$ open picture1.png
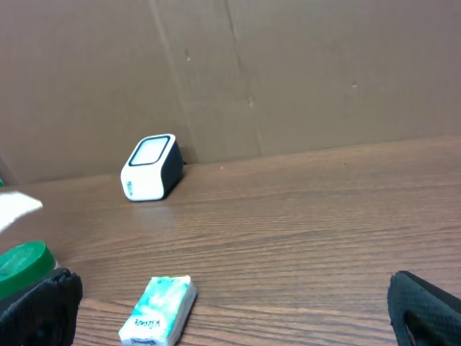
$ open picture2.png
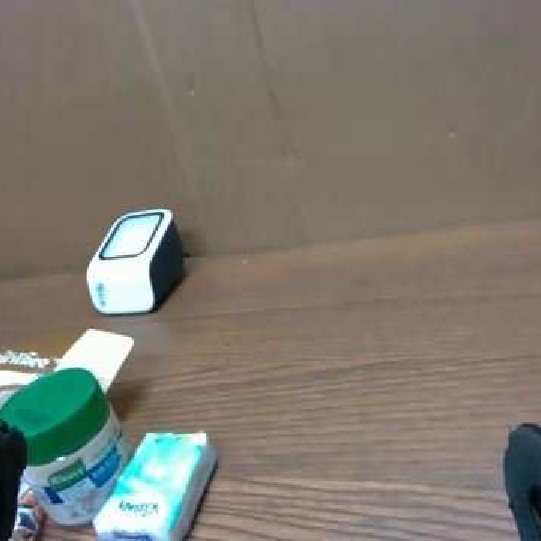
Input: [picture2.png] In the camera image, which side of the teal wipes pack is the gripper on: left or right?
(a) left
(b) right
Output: (b) right
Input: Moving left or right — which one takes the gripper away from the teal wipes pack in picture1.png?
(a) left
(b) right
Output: (b) right
